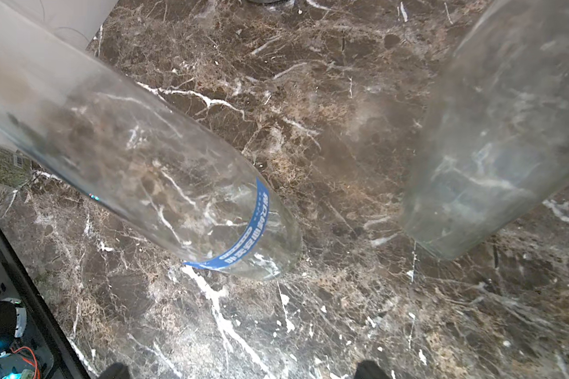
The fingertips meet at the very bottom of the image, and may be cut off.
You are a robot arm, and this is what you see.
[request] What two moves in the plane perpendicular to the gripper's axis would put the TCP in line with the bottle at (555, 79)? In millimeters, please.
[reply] 86 to the right, 81 up
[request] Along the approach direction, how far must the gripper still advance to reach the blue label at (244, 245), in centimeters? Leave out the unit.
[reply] 8.6
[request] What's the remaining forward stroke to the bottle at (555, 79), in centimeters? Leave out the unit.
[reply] 2.7
